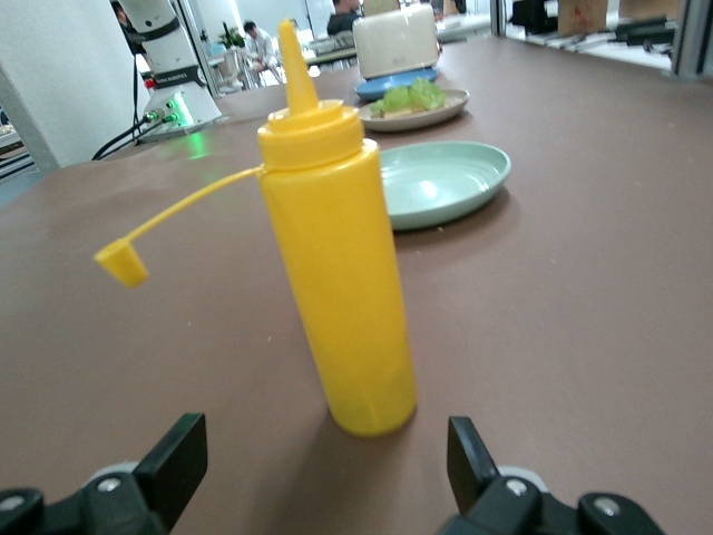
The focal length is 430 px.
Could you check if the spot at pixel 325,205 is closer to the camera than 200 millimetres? yep
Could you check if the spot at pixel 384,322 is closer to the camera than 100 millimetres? nope
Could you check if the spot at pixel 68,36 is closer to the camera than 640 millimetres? nope
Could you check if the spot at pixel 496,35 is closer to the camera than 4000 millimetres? yep
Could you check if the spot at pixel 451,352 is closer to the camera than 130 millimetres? nope
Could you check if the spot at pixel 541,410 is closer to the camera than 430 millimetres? yep
